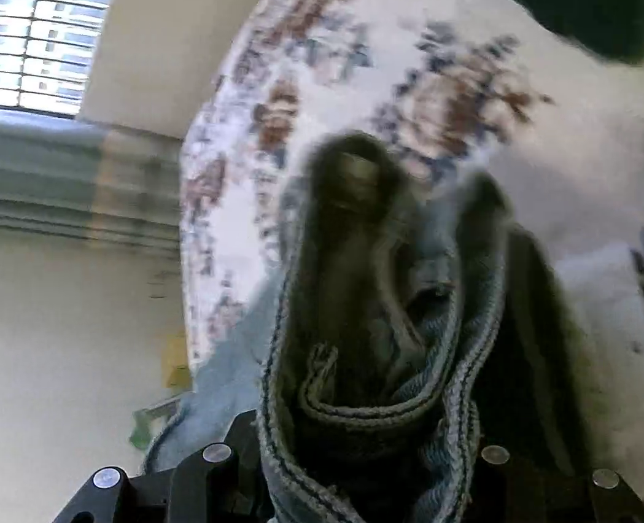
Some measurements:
From the camera's point of view, is point [174, 401] or point [150, 508] farther away?
a: point [150, 508] b: point [174, 401]
b: point [174, 401]

Does the camera see point [227, 275] at a greater distance than point [89, 35]?
a: Yes b: No
b: No

please estimate depth for point [503, 56]
a: 20.7 inches b: 9.7 inches
b: 9.7 inches

